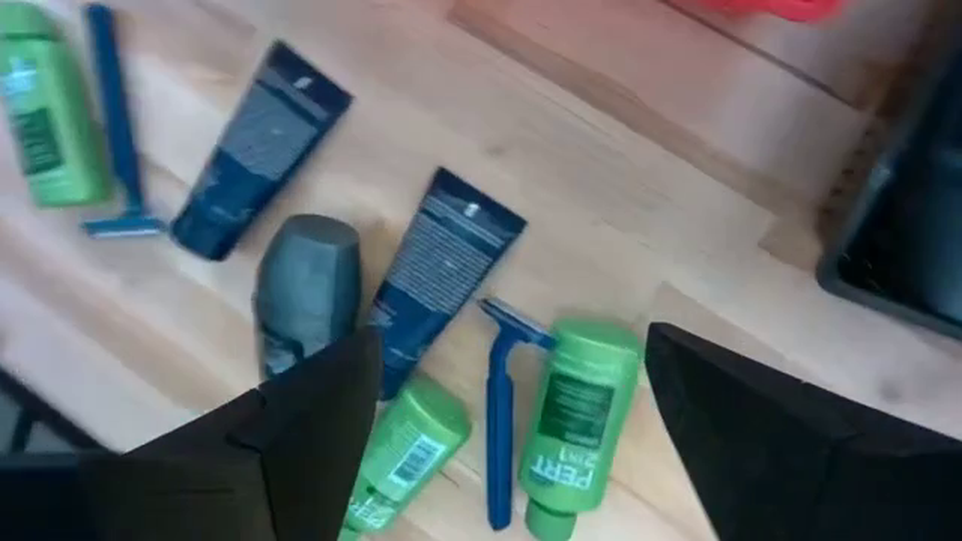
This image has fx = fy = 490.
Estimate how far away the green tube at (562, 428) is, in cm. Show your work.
Real size ≈ 3.5 cm
Endpoints: (533, 421), (617, 441)
Apparent size = √((617 − 533)² + (441 − 421)²) = 86 px
Distance = focal length × real size ÷ apparent size = 490 × 3.5 ÷ 86 = 19.9 cm
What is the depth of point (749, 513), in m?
0.079
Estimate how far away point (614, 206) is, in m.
0.200
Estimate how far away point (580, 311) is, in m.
0.212
